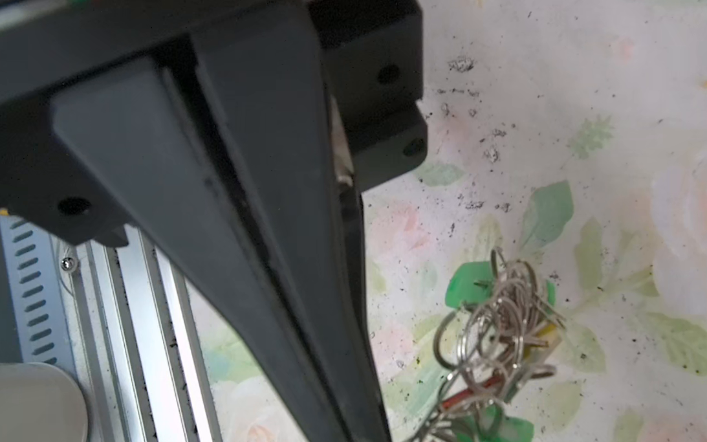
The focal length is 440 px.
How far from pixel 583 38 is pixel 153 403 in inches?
15.47

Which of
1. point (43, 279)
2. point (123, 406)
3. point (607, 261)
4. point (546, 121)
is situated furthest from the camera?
point (43, 279)

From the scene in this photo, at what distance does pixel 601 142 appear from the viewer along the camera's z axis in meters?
0.287

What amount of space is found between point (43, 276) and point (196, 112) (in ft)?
1.178

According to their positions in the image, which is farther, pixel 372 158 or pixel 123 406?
pixel 123 406

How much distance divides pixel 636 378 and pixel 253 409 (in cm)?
25.5

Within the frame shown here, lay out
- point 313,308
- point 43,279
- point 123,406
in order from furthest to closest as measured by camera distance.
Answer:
point 43,279 → point 123,406 → point 313,308

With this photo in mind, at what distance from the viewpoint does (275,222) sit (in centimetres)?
8.1

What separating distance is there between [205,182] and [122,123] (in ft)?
0.049

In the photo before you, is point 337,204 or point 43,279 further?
point 43,279

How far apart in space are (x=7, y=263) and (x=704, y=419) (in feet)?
1.681

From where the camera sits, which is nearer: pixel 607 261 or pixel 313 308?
pixel 313 308

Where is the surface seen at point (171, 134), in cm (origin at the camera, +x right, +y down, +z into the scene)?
(-2.9, -1.2, 8.2)

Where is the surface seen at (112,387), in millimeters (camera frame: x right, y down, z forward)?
(-170, 115, 336)

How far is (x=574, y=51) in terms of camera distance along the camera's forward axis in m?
0.311

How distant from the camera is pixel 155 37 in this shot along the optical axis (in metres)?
0.085

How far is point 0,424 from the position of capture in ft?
0.918

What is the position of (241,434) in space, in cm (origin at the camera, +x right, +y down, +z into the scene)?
(-7.5, 13.9, 30.0)

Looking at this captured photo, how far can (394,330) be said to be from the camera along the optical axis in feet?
0.949

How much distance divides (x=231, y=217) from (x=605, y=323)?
25.7 centimetres

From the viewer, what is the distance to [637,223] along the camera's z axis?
264 millimetres

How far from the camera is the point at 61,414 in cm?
31.7

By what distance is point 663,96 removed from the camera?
0.284 m
